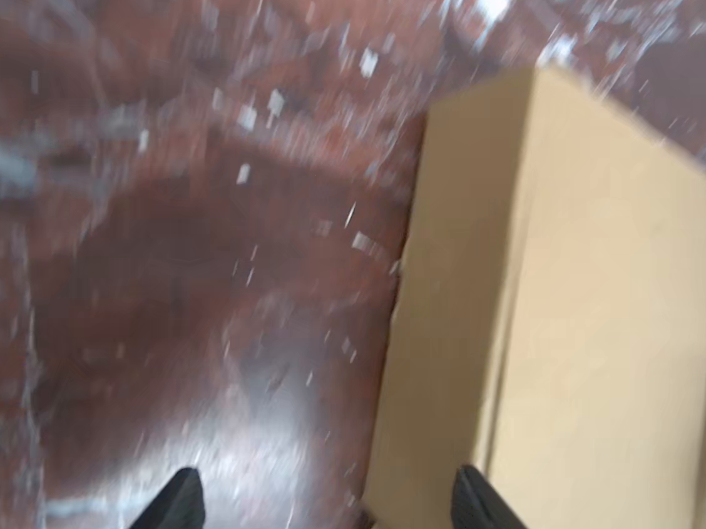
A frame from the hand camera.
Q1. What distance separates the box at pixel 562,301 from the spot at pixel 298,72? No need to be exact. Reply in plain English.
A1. It's about 0.11m.

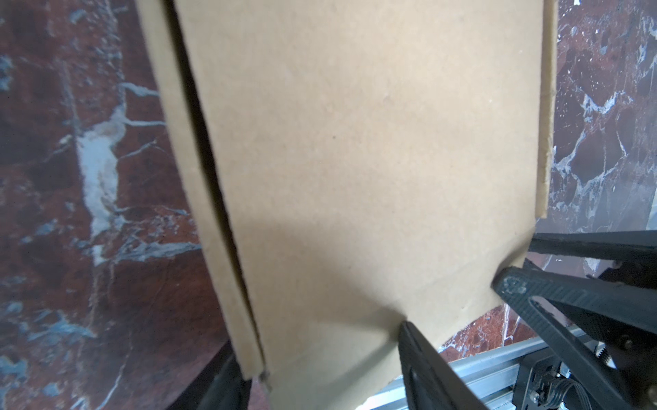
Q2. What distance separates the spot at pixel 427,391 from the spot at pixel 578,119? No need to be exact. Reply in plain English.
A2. It's about 0.32m.

